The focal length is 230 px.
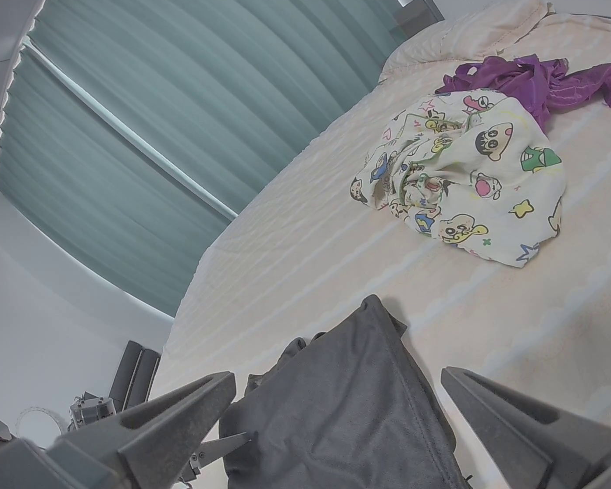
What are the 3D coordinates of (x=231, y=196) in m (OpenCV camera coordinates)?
(-0.545, -0.354, 1.638)

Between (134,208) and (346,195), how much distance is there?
1882mm

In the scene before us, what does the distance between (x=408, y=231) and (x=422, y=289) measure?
0.096m

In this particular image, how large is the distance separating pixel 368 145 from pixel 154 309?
2692mm

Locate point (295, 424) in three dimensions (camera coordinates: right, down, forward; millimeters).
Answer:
(-15, 186, 197)

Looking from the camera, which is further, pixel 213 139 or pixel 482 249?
pixel 213 139

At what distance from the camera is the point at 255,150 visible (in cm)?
146.1

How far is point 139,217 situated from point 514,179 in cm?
219.8

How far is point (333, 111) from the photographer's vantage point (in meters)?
1.344

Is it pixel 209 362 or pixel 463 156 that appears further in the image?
pixel 209 362

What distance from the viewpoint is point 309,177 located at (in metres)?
0.761

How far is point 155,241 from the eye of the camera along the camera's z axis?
182.6 centimetres

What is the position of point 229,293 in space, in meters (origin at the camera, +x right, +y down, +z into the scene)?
(-0.234, 0.147, 0.676)

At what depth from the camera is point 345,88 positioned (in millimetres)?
1268

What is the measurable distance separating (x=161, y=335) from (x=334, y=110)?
2.639m

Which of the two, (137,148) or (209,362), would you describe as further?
(137,148)

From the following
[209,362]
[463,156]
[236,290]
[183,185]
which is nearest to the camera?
[463,156]

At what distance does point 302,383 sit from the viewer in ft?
0.737

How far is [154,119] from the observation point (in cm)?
126.4

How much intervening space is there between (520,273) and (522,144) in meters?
0.140

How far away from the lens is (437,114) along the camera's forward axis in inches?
9.79

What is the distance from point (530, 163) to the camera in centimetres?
16.5

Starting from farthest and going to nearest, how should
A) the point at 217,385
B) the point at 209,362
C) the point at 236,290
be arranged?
the point at 236,290, the point at 209,362, the point at 217,385
